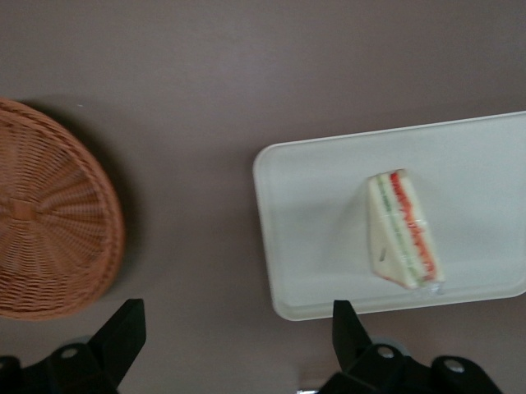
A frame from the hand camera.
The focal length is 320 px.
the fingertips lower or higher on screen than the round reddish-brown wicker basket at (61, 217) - lower
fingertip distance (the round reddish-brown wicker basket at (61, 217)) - 374 millimetres
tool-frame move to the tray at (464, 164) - 272 millimetres right, 58 millimetres up and 258 millimetres forward
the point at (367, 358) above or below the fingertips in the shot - below
